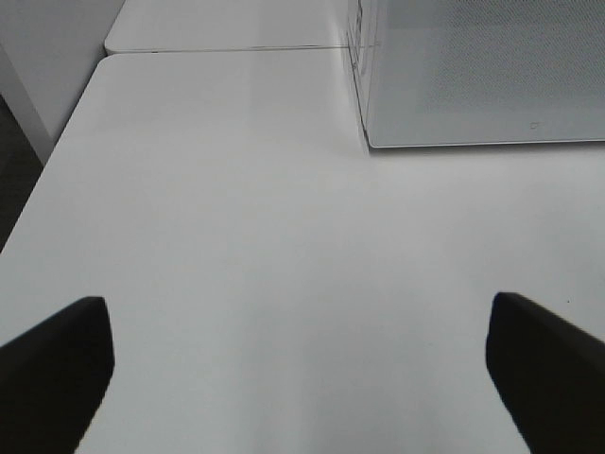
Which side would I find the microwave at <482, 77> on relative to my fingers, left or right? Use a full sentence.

Relative to the end effector, the microwave at <482, 77> falls on the right.

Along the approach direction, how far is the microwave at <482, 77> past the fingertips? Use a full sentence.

The forward offset of the microwave at <482, 77> from the gripper's fingertips along the tool axis is 33.3 cm.

